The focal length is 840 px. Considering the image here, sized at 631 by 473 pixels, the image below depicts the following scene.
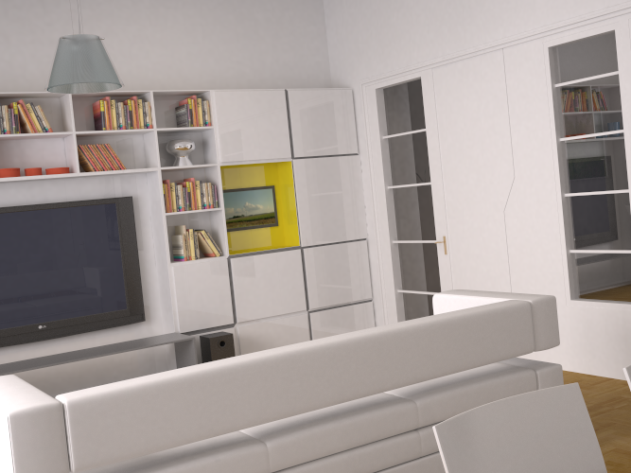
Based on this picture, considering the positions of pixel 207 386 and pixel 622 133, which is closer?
pixel 207 386

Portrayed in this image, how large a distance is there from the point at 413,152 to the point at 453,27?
2161mm

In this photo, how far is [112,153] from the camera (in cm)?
698

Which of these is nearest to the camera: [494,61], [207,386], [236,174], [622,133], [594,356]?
[207,386]

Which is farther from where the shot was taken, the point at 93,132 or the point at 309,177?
the point at 309,177

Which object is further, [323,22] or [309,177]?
[323,22]

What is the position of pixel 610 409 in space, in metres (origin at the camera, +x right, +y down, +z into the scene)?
(1.80, 1.05, 5.03)

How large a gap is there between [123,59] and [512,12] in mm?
3360

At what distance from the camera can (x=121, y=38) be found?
737 cm

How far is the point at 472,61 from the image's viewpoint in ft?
21.7

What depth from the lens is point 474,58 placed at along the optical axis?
660 cm

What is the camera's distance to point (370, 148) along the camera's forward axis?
796cm

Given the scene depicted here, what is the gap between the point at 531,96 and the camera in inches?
241

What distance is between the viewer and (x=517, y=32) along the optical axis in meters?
6.16

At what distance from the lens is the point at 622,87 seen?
5412mm

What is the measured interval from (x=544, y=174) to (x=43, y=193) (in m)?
3.98

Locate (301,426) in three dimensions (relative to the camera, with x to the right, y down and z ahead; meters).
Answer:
(-0.06, 0.79, 3.51)

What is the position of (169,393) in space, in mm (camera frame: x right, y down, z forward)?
(-533, 575, 3142)

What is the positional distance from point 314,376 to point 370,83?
4.85 metres

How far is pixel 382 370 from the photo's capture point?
3627 millimetres

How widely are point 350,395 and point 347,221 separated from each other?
15.1 feet

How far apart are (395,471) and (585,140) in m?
3.12

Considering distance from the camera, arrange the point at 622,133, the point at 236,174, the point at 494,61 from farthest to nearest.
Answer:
the point at 236,174, the point at 494,61, the point at 622,133
